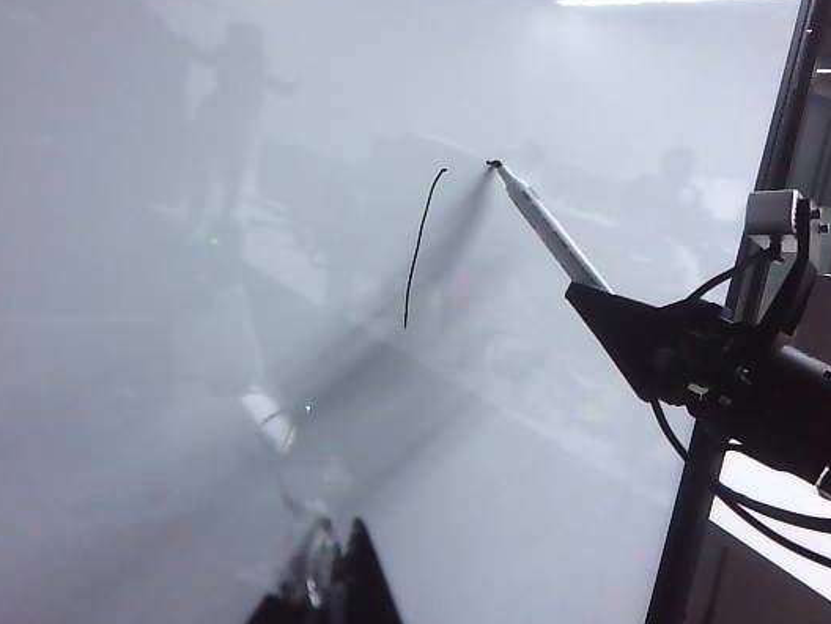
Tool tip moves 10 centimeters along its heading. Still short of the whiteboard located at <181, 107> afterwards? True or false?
True.
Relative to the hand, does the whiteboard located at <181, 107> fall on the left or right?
Left.
